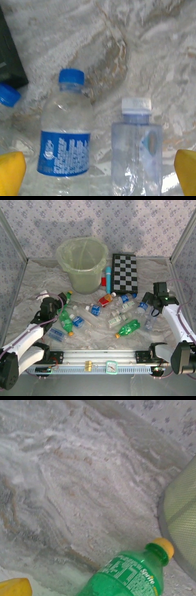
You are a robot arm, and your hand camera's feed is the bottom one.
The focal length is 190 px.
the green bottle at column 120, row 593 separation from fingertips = 65 mm
